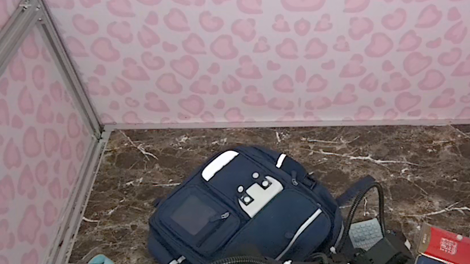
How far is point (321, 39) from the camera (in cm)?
106.6
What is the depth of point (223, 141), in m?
1.203
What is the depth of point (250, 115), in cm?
125.5
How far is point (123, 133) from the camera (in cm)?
122.4
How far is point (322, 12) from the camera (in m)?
1.008
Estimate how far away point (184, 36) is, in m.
1.053
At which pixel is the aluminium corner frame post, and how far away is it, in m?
(35, 0), 0.932 m
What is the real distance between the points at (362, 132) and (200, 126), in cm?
46.7
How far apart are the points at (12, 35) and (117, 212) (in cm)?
44.7
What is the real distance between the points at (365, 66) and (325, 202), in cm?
38.5
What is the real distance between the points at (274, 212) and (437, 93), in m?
0.588
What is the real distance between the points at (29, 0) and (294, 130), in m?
0.704
